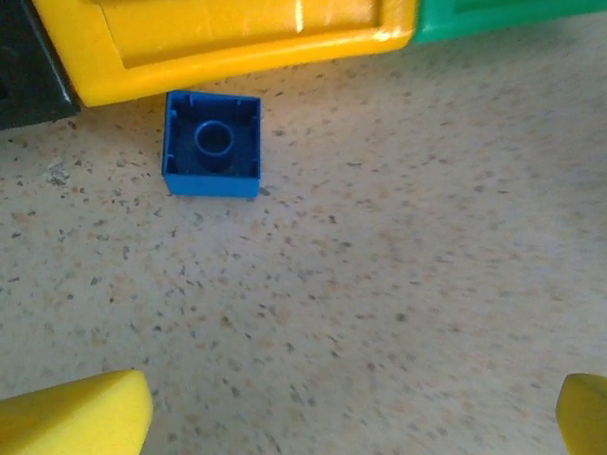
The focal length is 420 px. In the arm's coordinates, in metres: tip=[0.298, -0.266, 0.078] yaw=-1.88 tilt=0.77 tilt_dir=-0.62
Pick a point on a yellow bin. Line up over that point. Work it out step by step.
Yellow bin: at (131, 39)
Going straight down, the gripper lands at: (302, 376)
Error right in the image ≈ -0.062 m
Error up in the image ≈ 0.098 m
Image right, in the arm's axes = (cos(yaw), sin(yaw)) = (cos(-1.88), sin(-1.88)) = (-0.304, -0.953)
Image up, in the arm's axes = (-sin(yaw), cos(yaw)) = (0.953, -0.304)
Move = error right · image right + error up · image up = -0.062 · (-0.304, -0.953) + 0.098 · (0.953, -0.304) = (0.112, 0.029) m
Goal = tip + move = (0.298, -0.266) + (0.112, 0.029) = (0.410, -0.237) m
Length of the move = √(0.112² + 0.029²) = 0.116 m
Already lined up (within 0.02 m)? 0.116 ≥ 0.02, so no
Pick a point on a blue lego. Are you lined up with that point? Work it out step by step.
Blue lego: at (210, 159)
Going straight down, the gripper lands at: (302, 376)
Error right in the image ≈ -0.038 m
Error up in the image ≈ 0.072 m
Image right, in the arm's axes = (cos(yaw), sin(yaw)) = (cos(-1.88), sin(-1.88)) = (-0.304, -0.953)
Image up, in the arm's axes = (-sin(yaw), cos(yaw)) = (0.953, -0.304)
Move = error right · image right + error up · image up = -0.038 · (-0.304, -0.953) + 0.072 · (0.953, -0.304) = (0.080, 0.014) m
Goal = tip + move = (0.298, -0.266) + (0.080, 0.014) = (0.378, -0.252) m
Length of the move = √(0.080² + 0.014²) = 0.081 m
Lined up (within 0.02 m)? 0.081 ≥ 0.02, so no
